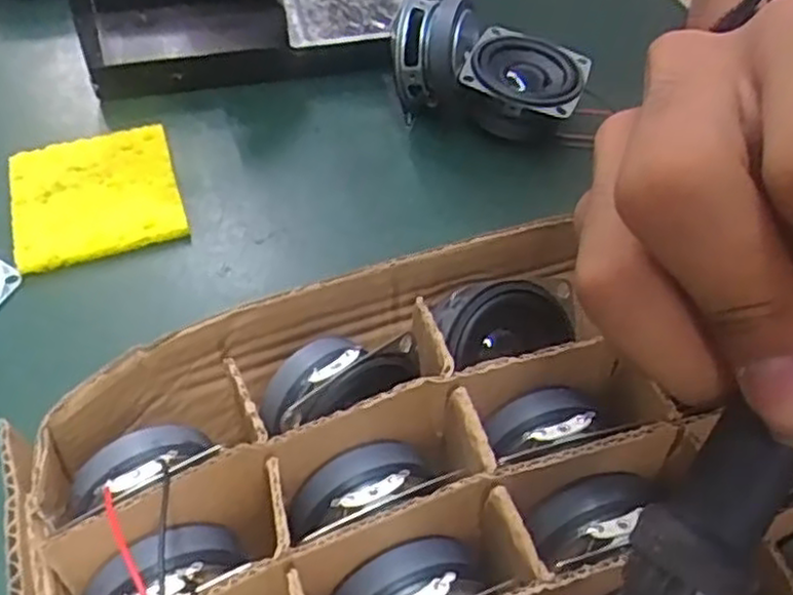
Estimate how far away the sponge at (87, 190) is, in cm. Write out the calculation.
Opposite edges: (11, 217), (176, 178)
Real span ≈ 7.1 cm
Span in pixels = √((176 − 11)² + (217 − 178)²) = 170 px
Focal length ≈ 750 px
Depth = focal length × real span / span in pixels = 750 × 7.1 / 170 = 31.3 cm
